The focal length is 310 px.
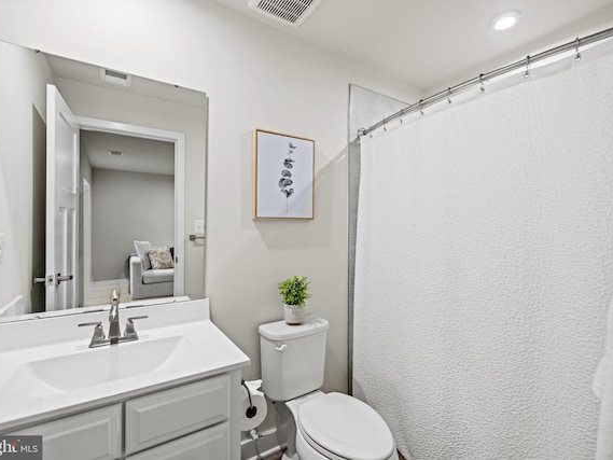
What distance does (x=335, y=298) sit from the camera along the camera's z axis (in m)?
2.02

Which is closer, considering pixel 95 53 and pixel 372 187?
pixel 95 53

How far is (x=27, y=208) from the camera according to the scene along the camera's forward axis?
120 cm

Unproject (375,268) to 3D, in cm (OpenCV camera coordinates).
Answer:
(41, 23, 185)

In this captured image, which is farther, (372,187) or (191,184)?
(372,187)

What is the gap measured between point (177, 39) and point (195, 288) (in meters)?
1.18

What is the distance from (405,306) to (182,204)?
1.24 meters

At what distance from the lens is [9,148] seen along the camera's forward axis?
1.17m

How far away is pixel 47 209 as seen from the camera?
1.22m

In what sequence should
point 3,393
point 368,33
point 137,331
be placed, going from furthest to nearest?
point 368,33
point 137,331
point 3,393

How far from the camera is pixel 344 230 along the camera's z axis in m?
2.05

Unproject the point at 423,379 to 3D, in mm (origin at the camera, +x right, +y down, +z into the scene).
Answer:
(580, 738, 1525)

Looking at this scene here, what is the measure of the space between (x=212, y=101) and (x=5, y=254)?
1.05m

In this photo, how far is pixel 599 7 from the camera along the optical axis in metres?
1.56

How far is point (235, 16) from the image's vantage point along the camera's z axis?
162 centimetres

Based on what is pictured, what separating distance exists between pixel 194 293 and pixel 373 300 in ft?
3.30

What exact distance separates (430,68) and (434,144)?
105 cm

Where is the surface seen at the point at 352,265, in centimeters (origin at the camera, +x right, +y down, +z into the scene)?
(31, 24, 208)

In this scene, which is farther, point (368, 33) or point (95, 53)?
point (368, 33)

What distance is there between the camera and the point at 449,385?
1409 mm

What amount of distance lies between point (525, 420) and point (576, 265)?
2.03 ft

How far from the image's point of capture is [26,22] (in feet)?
3.92

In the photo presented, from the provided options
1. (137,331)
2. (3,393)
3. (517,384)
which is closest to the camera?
(3,393)
